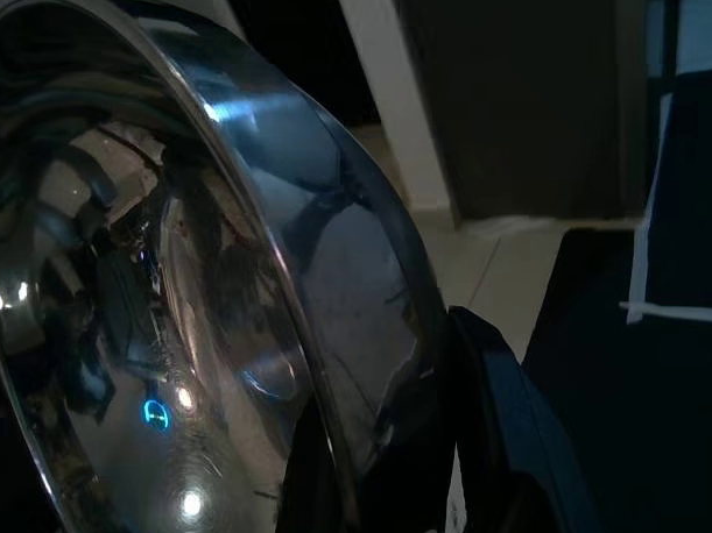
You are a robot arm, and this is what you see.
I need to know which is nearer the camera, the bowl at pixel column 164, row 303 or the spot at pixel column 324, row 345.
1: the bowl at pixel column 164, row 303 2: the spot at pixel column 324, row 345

2

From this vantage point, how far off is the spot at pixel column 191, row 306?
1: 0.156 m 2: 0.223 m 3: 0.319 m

1

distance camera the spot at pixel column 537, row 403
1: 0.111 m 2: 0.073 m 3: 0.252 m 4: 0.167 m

2

